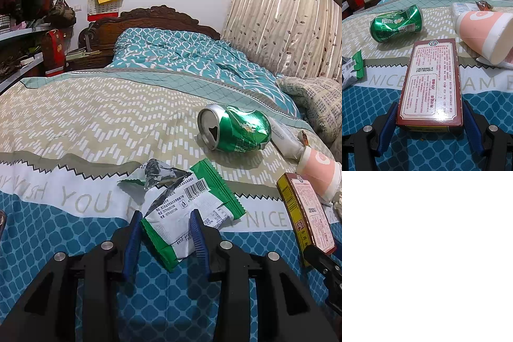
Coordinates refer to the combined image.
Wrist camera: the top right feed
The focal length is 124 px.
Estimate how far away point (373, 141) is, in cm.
6.5
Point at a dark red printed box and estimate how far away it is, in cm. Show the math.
Position in the image: (431, 76)
Endpoints: (402, 87), (459, 84)
Span in the image = sqrt((459 - 402)^2 + (87 - 84)^2) = 57 px
Actual span: about 5.7 cm
Depth = focal length * actual span / span in the image = 124 * 5.7 / 57 = 12.4 cm
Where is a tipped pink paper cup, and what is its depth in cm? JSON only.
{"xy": [486, 34], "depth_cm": 13.0}
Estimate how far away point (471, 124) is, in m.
0.082
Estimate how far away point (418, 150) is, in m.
0.103
